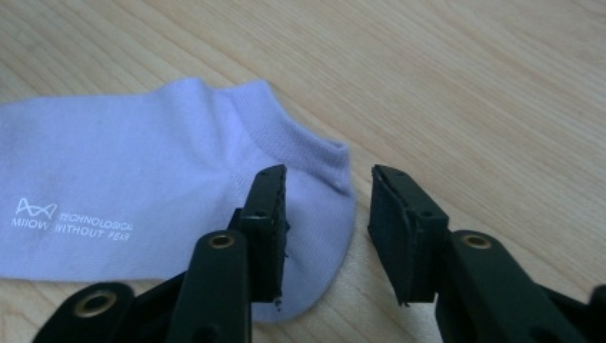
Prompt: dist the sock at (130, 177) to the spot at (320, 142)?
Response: That's roughly 7.7 centimeters.

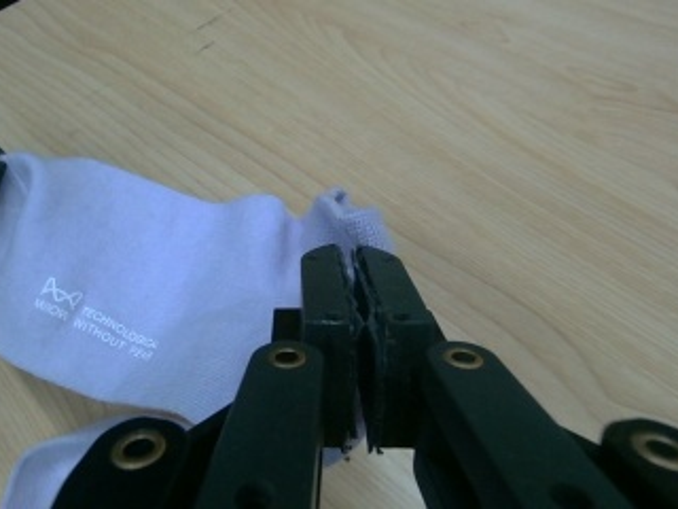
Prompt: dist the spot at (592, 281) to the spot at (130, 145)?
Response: That's roughly 23.6 centimeters.

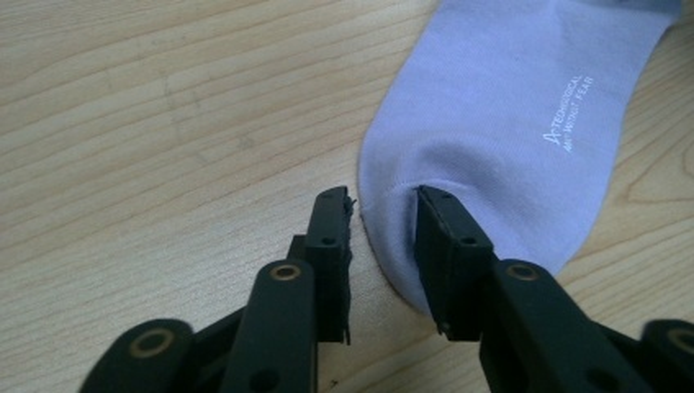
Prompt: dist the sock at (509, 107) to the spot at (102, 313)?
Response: That's roughly 15.0 centimeters.

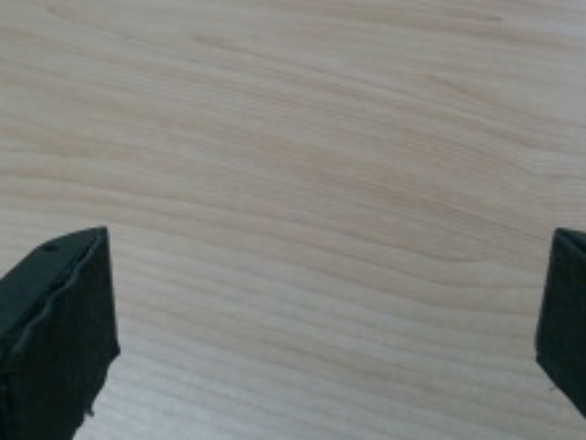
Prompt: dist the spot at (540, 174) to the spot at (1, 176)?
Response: That's roughly 21.2 centimeters.

